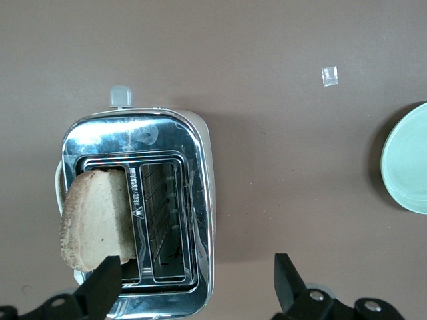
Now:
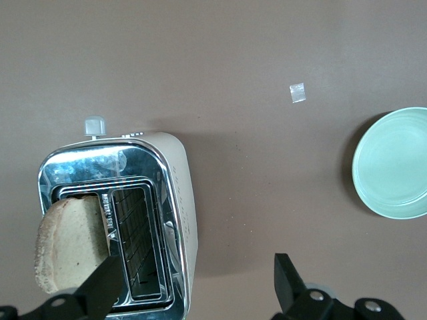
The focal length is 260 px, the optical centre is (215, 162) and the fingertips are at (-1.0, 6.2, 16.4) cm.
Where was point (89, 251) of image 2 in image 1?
[113, 227]
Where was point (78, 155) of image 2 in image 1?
[106, 125]
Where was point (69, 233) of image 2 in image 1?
[95, 206]
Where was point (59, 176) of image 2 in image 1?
[85, 146]
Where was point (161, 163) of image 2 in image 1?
[195, 138]
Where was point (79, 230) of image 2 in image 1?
[104, 204]
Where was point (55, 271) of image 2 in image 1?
[82, 245]
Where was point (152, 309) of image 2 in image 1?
[174, 291]
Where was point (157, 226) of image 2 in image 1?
[186, 205]
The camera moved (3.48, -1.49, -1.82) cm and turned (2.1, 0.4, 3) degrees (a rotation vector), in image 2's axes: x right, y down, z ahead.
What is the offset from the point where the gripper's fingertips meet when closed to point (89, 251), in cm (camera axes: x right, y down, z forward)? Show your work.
Same point in image 1: (113, 227)
Lens distortion: small
With the camera's turn undone = (113, 227) rotated by (-2.1, -0.4, -3) degrees = (114, 243)
Disparity in x = 114 - 89 = 25 px
Pixels from centre = 114 - 215 = -101 px
Depth = (focal length × move right - pixels from centre × move ahead) / disparity = (260 × 3.48 - (-101) × (-1.82)) / 25 = (904.8 - 183.82) / 25 = 720.98 / 25 = 28.8 cm
Right of the camera = (x - centre x) × depth / focal length = (89 - 215) × 28.8 / 260 = -14.0 cm
Down from the camera = (y - centre y) × depth / focal length = (251 - 162) × 28.8 / 260 = 9.9 cm
From the fingertips = (right, down, depth) - fingertips = (-14.0, 9.9, 28.8) - (-1.0, 6.2, 16.4) = (-13.0, 3.7, 12.4) cm
Between the fingers? no
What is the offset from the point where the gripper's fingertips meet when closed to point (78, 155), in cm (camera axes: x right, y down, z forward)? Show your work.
Same point in image 1: (106, 125)
Lens distortion: small
With the camera's turn undone = (106, 125) rotated by (-2.1, -0.4, -3) degrees = (103, 140)
Disparity in x = 103 - 78 = 25 px
Pixels from centre = 103 - 215 = -112 px
Depth = (focal length × move right - pixels from centre × move ahead) / disparity = (260 × 3.48 - (-112) × (-1.82)) / 25 = (904.8 - 203.84) / 25 = 700.96 / 25 = 28.0 cm
Right of the camera ≈ -14.9 cm
Down from the camera ≈ -0.8 cm
From the fingertips = (right, down, depth) - fingertips = (-14.9, -0.8, 28.0) - (-1.0, 6.2, 16.4) = (-13.9, -7.0, 11.6) cm
Between the fingers? no
